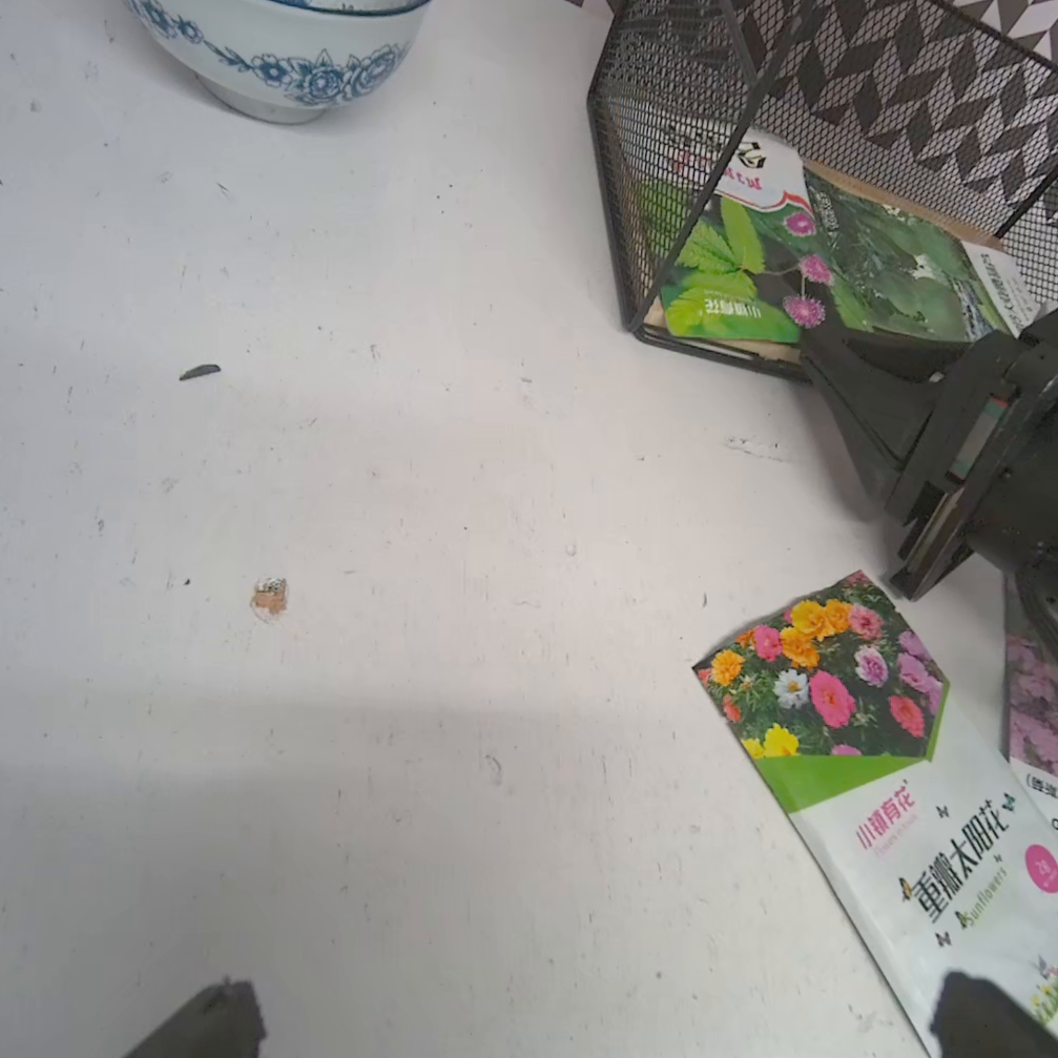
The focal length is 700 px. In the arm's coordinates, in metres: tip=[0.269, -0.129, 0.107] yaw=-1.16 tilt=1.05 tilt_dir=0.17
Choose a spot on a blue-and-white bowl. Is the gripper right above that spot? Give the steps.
Blue-and-white bowl: at (286, 7)
Going straight down, the gripper lands at: (396, 1001)
Error right in the image ≈ -0.075 m
Error up in the image ≈ 0.246 m
Image right, in the arm's axes = (cos(yaw), sin(yaw)) = (cos(-1.16), sin(-1.16)) = (0.399, -0.917)
Image up, in the arm's axes = (-sin(yaw), cos(yaw)) = (0.917, 0.399)
Move = error right · image right + error up · image up = -0.075 · (0.399, -0.917) + 0.246 · (0.917, 0.399) = (0.196, 0.167) m
Goal = tip + move = (0.269, -0.129) + (0.196, 0.167) = (0.465, 0.038) m
Distance to move = √(0.196² + 0.167²) = 0.257 m
Lined up (within 0.02 m)? 0.257 ≥ 0.02, so no
